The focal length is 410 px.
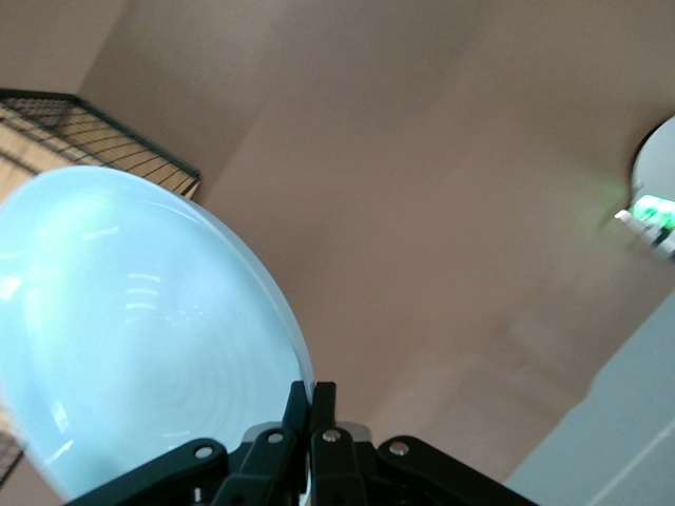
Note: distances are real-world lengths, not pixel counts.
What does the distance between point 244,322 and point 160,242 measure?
0.180 ft

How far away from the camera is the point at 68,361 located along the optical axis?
8.73 inches

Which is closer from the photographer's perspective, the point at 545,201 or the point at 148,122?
the point at 148,122

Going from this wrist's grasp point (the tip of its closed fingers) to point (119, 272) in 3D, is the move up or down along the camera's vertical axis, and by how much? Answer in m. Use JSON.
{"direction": "up", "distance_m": 0.051}

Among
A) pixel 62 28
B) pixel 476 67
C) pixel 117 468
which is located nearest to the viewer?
pixel 117 468

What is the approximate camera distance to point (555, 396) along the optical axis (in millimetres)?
732

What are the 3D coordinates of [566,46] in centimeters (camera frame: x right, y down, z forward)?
(28.9, -26.5, 51.5)

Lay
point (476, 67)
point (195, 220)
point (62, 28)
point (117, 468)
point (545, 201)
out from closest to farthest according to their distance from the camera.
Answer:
point (195, 220) → point (117, 468) → point (62, 28) → point (476, 67) → point (545, 201)

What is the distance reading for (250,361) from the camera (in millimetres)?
201

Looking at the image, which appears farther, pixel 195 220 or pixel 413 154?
pixel 413 154

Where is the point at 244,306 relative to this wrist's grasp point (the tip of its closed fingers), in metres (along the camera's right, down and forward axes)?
(-0.035, -0.035, 0.032)

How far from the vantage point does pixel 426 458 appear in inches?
4.11

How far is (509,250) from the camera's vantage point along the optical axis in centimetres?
60.7

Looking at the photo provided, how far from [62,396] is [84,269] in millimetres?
80

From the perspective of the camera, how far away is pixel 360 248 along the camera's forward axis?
0.565 meters

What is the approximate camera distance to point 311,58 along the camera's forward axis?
0.472m

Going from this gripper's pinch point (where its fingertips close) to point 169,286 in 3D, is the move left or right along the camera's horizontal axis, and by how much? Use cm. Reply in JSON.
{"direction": "left", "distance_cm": 7.4}

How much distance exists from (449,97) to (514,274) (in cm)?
28.5

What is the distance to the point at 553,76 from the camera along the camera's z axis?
0.526m

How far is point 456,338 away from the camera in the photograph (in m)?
0.647

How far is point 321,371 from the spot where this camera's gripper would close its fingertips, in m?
0.479

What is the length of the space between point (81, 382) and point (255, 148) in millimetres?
340

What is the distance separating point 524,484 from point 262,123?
798 mm

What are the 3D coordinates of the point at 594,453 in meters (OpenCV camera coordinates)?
(0.475, 0.372, 0.755)

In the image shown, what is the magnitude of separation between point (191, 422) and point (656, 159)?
0.660m

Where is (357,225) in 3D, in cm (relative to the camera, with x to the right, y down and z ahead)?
(2.3, -4.0, 55.2)

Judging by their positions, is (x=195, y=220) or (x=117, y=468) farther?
(x=117, y=468)
